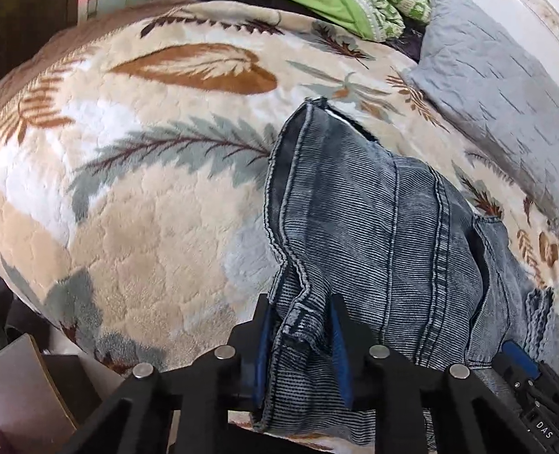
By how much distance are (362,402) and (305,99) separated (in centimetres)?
26.0

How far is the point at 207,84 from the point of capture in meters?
0.208

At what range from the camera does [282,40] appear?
0.334m

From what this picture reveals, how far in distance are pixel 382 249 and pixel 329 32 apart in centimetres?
46.5

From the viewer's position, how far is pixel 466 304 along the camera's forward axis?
136 millimetres

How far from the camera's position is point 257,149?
0.188 meters

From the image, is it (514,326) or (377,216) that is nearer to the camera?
(377,216)

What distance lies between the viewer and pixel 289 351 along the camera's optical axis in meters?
0.096

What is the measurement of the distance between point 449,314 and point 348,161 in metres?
0.110

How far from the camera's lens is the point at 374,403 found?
59 millimetres

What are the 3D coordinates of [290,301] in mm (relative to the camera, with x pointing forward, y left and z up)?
(110, -4, -31)

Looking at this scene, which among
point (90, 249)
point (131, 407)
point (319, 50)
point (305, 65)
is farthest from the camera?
point (319, 50)

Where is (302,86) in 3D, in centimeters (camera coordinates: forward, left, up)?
(26.7, -2.4, 15.6)

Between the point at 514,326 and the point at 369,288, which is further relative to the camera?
the point at 514,326

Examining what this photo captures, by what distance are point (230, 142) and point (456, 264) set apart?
0.175 metres

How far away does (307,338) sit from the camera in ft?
0.325

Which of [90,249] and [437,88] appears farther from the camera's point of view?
[437,88]

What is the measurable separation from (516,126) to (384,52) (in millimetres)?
349

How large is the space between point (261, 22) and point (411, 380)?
1.530 feet

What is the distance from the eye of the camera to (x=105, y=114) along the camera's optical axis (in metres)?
0.158

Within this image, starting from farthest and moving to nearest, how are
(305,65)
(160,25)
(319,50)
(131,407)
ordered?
(319,50)
(305,65)
(160,25)
(131,407)

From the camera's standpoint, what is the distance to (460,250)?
149 mm

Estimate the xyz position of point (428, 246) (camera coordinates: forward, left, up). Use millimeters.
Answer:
(144, -90, -12)
